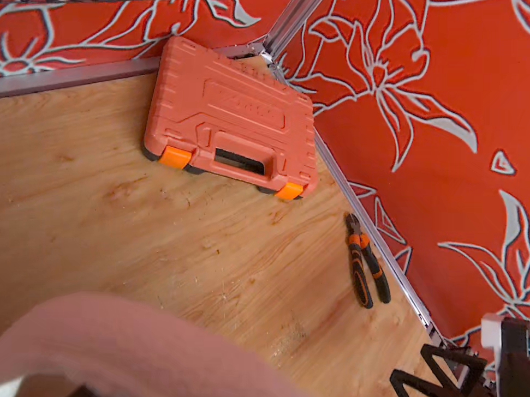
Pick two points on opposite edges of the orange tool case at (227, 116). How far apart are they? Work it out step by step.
True span ≈ 26.5 cm
Opposite edges: (153, 95), (313, 141)
Span in pixels = sqrt((313 - 153)^2 + (141 - 95)^2) = 166 px
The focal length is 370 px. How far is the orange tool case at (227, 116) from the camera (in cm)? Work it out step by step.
Distance from the camera = focal length * true span / span in pixels = 370 * 26.5 / 166 = 59.1 cm
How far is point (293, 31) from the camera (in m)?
0.772
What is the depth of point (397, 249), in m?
0.786
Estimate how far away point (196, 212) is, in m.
0.520
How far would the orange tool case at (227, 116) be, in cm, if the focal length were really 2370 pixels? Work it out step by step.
Distance from the camera = focal length * true span / span in pixels = 2370 * 26.5 / 166 = 378.3 cm
